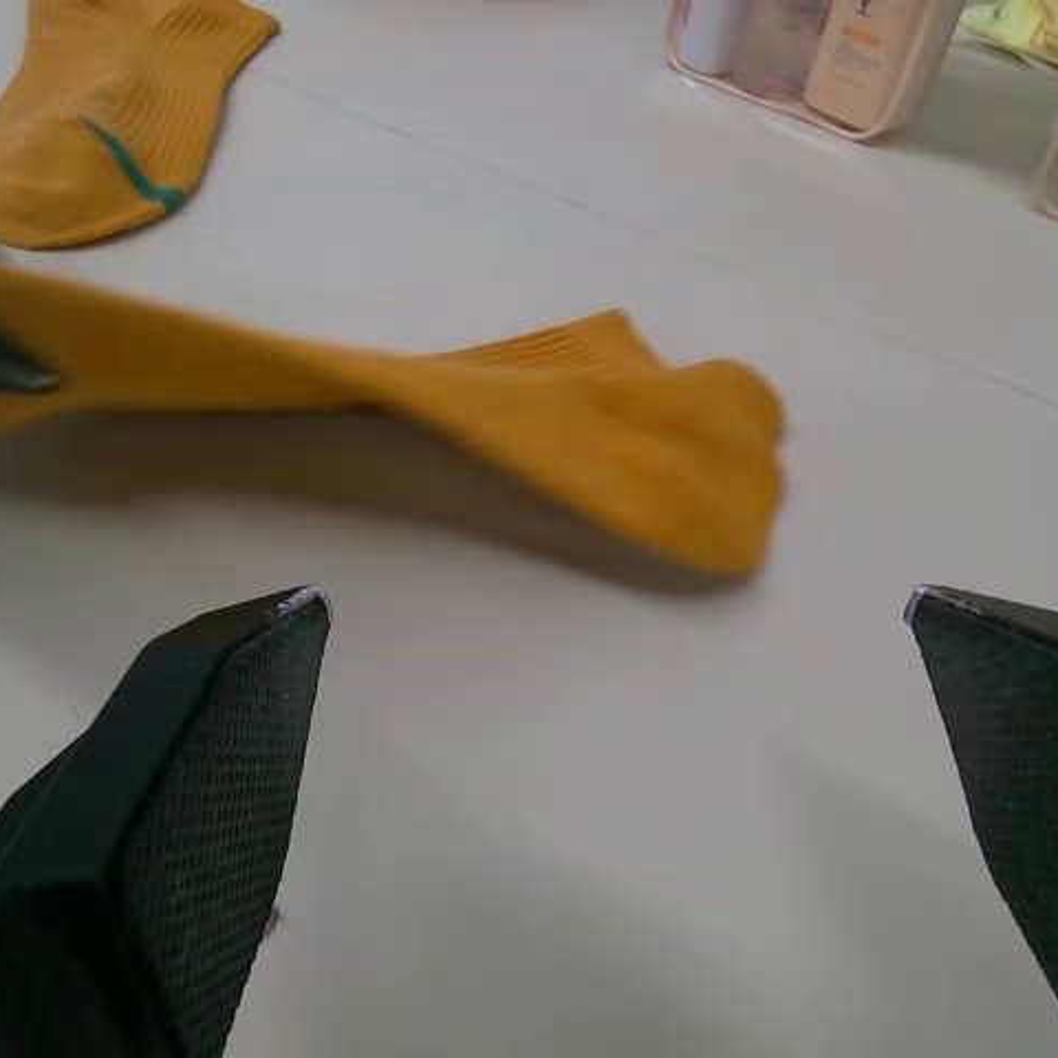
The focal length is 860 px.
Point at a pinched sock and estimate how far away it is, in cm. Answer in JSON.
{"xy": [653, 450], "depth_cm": 19.6}
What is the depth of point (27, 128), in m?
0.263
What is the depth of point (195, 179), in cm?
27.3
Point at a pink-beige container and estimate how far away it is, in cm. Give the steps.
Location: (858, 60)
Edges: (679, 70), (937, 70)
Apparent span = 937 - 679 = 258 px
Real span ≈ 11.1 cm
Distance = focal length × real span / apparent span = 860 × 11.1 / 258 = 37.0 cm
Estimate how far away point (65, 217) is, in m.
0.246
